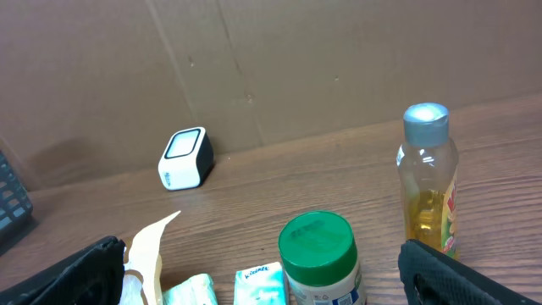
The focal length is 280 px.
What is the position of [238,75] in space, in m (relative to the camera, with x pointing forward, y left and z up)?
(0.595, 0.065, 0.164)

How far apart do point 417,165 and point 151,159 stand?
67.8cm

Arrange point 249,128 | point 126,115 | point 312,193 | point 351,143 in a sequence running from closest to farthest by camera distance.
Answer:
point 312,193 < point 351,143 < point 249,128 < point 126,115

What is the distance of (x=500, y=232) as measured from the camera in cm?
28.1

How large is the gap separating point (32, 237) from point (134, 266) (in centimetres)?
45.6

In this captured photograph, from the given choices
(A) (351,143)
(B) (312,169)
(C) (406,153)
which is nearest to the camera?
(C) (406,153)

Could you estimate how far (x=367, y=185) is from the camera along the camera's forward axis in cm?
41.2

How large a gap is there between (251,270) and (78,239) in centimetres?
39.9

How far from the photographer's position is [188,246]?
0.401 meters

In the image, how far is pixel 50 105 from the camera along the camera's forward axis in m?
0.718

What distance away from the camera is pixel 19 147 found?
2.662 ft

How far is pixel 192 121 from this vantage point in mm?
663

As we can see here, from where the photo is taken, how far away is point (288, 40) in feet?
1.789

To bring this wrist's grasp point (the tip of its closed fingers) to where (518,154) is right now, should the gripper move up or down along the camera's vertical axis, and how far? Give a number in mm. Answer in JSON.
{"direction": "up", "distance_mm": 31}

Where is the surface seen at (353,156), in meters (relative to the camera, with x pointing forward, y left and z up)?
(0.500, -0.155, -0.009)

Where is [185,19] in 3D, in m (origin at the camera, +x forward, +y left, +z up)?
(0.558, 0.171, 0.271)

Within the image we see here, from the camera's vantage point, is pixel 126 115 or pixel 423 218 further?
pixel 126 115

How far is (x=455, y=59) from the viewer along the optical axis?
20.20 inches

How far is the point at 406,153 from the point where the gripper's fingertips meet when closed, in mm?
172

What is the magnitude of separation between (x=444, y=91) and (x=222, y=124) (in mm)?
476

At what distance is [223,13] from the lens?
54.2 cm

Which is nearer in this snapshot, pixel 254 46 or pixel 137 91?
pixel 254 46

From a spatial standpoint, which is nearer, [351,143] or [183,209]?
[183,209]

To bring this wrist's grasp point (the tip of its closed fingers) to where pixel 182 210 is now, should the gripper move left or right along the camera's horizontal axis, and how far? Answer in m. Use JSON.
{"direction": "left", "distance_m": 0.156}

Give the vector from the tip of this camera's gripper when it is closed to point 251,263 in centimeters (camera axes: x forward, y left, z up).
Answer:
(24.6, 2.1, -10.4)

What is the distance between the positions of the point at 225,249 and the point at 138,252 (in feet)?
0.397

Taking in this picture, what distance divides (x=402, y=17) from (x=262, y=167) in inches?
15.03
